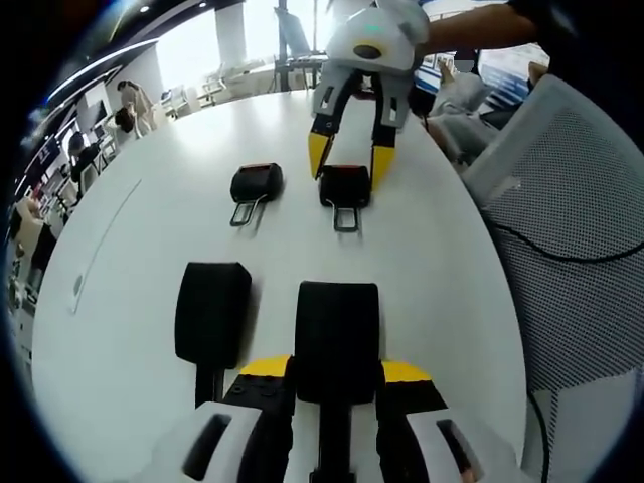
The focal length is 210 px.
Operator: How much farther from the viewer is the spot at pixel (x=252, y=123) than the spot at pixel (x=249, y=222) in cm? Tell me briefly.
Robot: That's about 15.1 centimetres.
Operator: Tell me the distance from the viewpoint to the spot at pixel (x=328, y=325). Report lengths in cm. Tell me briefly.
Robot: Depth: 10.9 centimetres.
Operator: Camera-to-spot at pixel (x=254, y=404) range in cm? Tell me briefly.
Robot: Maybe 6.2 centimetres.
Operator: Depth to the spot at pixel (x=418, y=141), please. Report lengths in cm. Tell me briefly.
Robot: The depth is 29.7 centimetres.
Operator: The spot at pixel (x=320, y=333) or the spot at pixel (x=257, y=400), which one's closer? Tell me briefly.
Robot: The spot at pixel (x=257, y=400) is nearer the lens.
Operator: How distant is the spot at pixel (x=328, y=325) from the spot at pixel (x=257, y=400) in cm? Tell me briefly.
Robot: Just about 5.5 centimetres.
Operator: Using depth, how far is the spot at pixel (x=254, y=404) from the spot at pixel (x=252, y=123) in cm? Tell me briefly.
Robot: 44.4 centimetres or so.
